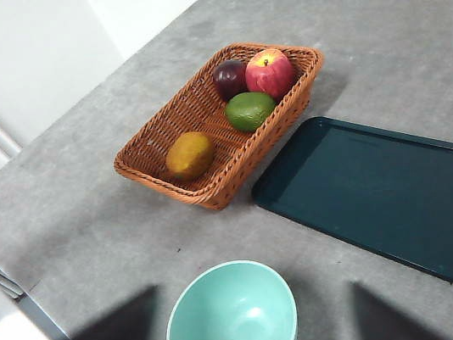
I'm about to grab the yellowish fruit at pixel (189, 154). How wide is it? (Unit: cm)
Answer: Roughly 7.1cm
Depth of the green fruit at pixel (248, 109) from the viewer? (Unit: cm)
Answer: Roughly 51.0cm
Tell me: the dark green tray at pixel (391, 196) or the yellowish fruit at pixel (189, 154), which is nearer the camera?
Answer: The dark green tray
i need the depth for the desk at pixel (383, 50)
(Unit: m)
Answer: Roughly 0.591m
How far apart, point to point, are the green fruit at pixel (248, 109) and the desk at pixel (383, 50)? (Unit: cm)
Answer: Roughly 24.6cm
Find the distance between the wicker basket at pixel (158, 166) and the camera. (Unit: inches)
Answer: Roughly 22.4in
